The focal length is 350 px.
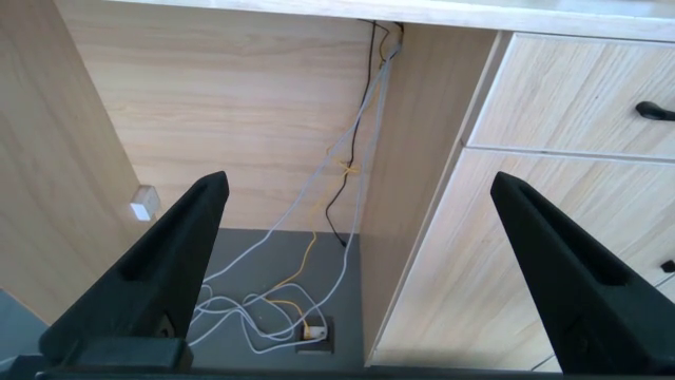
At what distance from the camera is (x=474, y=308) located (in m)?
0.70

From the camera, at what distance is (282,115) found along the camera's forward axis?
963 mm

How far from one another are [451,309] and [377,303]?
0.21 metres

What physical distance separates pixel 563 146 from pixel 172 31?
811 mm

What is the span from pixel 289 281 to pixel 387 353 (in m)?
0.42

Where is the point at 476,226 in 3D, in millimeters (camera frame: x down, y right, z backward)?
(34, 200, -520)

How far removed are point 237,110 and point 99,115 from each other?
35.2 cm

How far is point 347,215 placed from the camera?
4.039 feet

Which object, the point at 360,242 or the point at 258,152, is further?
the point at 360,242

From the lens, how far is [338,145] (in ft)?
3.37

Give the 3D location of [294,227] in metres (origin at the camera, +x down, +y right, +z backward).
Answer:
(0.090, -0.147, -1.290)

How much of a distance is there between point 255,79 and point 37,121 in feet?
1.51

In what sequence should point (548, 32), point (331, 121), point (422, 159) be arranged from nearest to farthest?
point (548, 32) → point (422, 159) → point (331, 121)

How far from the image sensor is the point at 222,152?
3.478 ft

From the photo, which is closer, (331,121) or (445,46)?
(445,46)

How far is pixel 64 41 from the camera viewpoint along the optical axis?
81.6cm

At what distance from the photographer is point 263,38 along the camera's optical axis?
819 millimetres

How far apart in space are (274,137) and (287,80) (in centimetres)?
18.0

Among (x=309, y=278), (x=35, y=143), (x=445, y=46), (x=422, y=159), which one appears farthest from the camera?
(x=309, y=278)

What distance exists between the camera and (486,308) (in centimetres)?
70.2

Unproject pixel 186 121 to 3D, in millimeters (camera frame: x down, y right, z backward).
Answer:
(-220, -409, -987)

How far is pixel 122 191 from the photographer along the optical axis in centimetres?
106.2

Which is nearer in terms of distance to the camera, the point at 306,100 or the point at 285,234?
the point at 306,100
